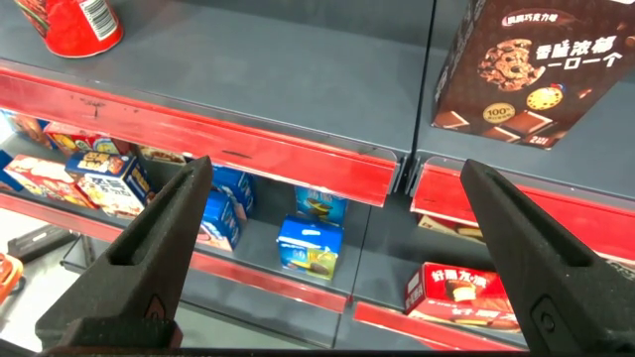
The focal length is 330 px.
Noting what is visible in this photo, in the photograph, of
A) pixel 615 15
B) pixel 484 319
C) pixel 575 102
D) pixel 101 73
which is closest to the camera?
pixel 615 15

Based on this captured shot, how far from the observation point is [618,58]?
0.17m

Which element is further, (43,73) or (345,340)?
(345,340)

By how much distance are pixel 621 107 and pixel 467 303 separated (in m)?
0.31

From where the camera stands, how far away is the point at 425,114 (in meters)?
0.25

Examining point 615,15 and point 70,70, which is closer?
point 615,15

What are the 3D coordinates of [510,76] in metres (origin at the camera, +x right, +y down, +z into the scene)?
(0.117, -0.061, 0.194)

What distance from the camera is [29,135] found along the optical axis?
0.67 metres

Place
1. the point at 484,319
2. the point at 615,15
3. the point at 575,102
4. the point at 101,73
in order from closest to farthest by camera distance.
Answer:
the point at 615,15
the point at 575,102
the point at 101,73
the point at 484,319

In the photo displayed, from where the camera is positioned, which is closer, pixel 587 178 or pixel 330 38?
pixel 587 178

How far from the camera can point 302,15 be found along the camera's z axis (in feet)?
1.08

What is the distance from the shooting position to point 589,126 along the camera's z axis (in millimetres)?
245

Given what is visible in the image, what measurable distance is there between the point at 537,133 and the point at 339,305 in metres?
0.45

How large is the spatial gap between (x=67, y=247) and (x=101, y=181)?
77.3cm

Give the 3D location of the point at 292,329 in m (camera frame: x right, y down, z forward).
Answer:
(-0.061, 0.397, 0.840)

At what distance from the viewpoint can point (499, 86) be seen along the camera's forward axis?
201 millimetres

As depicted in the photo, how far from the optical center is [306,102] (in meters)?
0.26

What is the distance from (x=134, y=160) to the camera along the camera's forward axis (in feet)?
1.76

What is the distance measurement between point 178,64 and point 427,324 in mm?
526

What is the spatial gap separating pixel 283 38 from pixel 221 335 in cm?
83.0

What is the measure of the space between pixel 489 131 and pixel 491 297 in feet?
1.07

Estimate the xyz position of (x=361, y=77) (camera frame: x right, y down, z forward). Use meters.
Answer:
(0.039, -0.085, 0.276)

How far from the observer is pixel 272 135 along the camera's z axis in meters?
0.24
